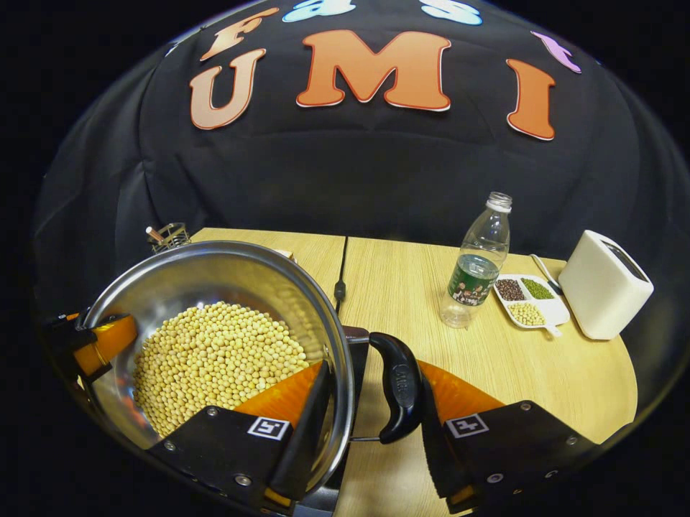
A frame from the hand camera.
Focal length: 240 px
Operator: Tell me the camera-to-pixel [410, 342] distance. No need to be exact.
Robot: About 30 cm
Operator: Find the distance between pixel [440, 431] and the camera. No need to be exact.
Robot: About 6 cm
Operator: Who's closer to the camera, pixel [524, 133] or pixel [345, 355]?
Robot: Pixel [345, 355]
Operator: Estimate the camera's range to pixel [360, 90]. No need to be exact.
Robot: About 39 cm
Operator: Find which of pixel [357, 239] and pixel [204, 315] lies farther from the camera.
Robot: Pixel [357, 239]
